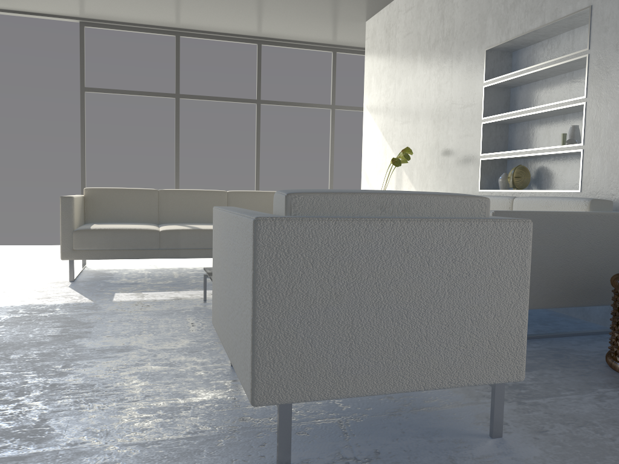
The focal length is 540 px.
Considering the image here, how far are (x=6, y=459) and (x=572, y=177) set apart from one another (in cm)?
316

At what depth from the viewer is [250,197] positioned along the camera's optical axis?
15.1 feet

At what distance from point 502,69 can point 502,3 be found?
433 mm

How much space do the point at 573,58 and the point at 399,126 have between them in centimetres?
213

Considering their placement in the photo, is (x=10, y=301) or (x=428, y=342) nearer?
(x=428, y=342)

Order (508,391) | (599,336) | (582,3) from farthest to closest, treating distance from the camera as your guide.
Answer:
(582,3)
(599,336)
(508,391)

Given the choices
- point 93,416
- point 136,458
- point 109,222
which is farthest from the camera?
point 109,222

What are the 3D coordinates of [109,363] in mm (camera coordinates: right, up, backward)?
(-747, -490, -1997)

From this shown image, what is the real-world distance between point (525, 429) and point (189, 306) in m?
1.97

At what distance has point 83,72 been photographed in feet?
19.5

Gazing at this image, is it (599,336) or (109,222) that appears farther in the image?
(109,222)

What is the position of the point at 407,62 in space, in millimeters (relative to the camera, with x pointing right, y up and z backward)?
(883, 1534, -4851)

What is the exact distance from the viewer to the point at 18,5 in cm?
550

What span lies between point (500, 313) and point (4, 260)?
4567mm

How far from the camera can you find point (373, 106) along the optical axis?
5581 millimetres

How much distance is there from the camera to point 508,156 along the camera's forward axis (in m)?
3.48

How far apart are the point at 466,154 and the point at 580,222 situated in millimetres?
1607

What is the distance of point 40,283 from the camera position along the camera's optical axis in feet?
11.9

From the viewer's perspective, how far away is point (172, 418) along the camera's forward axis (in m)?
1.52

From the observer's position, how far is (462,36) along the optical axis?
13.1 feet

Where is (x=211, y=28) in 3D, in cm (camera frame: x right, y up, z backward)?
(-112, 232, -611)

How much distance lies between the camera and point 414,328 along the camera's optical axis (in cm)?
133
